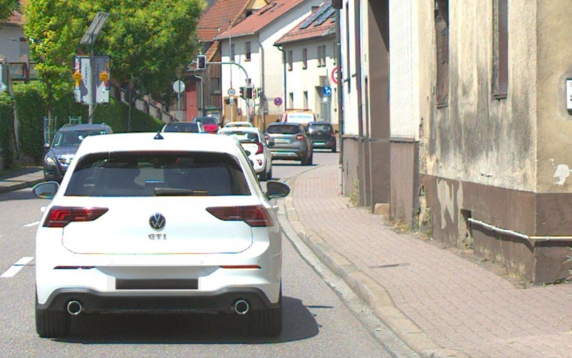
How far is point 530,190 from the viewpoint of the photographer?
58.1ft

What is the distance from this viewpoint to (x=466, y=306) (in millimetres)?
16004

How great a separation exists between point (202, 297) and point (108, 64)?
2580 inches

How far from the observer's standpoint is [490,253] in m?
20.2

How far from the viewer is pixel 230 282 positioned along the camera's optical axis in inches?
536

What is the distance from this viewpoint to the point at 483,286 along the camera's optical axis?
17.3 meters

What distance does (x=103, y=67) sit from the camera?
78640mm

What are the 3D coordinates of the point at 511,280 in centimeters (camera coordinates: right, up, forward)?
(189, -84, 1748)

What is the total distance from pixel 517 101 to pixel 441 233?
5897mm

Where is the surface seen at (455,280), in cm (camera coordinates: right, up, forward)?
(146, -87, 1799)

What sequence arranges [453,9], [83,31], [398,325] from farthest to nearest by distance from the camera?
[83,31]
[453,9]
[398,325]

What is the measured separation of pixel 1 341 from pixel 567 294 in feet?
15.2

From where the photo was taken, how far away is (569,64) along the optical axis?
1666 centimetres

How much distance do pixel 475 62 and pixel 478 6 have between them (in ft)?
2.16

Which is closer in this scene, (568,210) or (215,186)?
(215,186)

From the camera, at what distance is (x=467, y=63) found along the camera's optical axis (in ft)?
73.1

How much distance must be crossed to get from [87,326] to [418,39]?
12.2 m

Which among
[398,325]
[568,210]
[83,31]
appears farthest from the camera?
[83,31]

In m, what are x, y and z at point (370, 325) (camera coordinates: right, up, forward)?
(0.64, -1.09, 15.68)

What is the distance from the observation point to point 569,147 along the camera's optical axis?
16.7m

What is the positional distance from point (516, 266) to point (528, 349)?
5637 millimetres

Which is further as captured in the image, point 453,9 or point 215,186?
point 453,9
